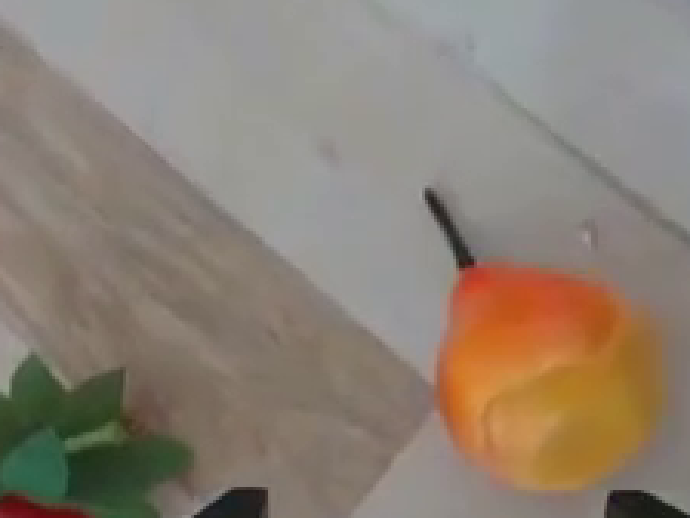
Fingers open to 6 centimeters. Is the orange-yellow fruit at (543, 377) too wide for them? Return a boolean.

False

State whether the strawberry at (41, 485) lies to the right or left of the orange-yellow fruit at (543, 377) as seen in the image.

Left.

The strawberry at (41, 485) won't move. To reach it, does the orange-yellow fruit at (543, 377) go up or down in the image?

Down.

